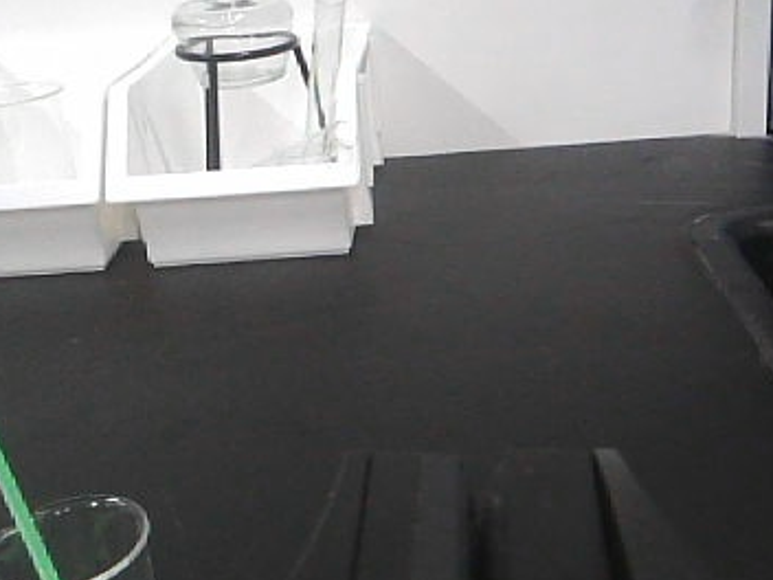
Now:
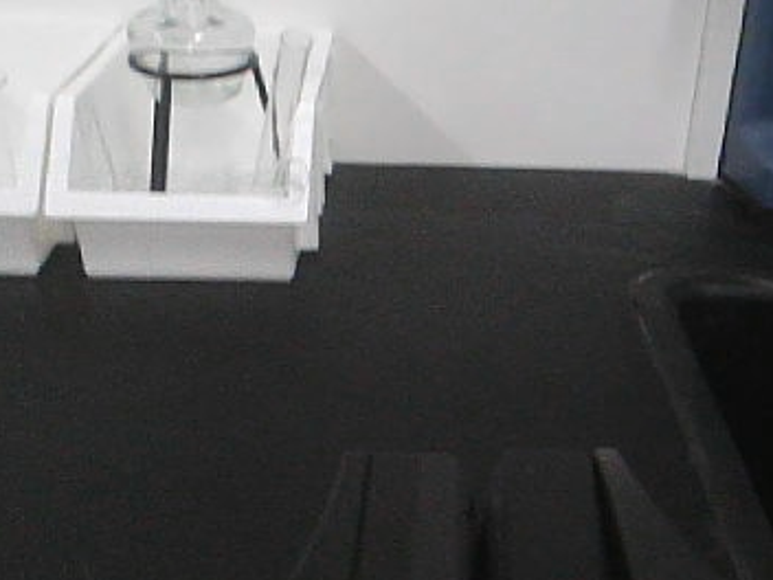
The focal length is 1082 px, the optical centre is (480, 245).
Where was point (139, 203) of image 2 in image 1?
[195, 181]
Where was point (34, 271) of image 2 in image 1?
[102, 266]
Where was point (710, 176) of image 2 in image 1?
[760, 134]
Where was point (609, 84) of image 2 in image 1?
[647, 50]
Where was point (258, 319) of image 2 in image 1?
[318, 283]
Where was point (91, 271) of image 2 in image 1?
[156, 261]
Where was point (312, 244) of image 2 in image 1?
[367, 219]
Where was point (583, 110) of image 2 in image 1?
[624, 80]
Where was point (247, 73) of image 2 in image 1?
[288, 53]
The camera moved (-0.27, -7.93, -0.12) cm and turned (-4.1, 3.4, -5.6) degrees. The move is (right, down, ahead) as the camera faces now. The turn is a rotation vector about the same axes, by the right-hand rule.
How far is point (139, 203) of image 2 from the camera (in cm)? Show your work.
In image 1: (195, 181)
Lens distortion: small
With the camera's turn undone = (195, 181) rotated by (4.1, -3.4, 5.6) degrees = (134, 70)
Disparity in y = 70 - 203 = -133 px
Pixels from centre = 70 - 245 = -175 px
Depth = (focal length * move down - pixels from centre * move ahead) / disparity = (1082 * (-7.93) - (-175) * (-0.12)) / (-133) = (-8580.26 - 21) / (-133) = -8601.26 / (-133) = 64.7 cm
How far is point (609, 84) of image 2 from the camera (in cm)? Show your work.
In image 1: (647, 50)
Lens distortion: small
With the camera's turn undone = (647, 50) rotated by (4.1, -3.4, 5.6) degrees = (606, -15)
Disparity in y = -15 - 84 = -99 px
Pixels from centre = -15 - 245 = -260 px
Depth = (focal length * move down - pixels from centre * move ahead) / disparity = (1082 * (-7.93) - (-260) * (-0.12)) / (-99) = (-8580.26 - 31.2) / (-99) = -8611.46 / (-99) = 87.0 cm
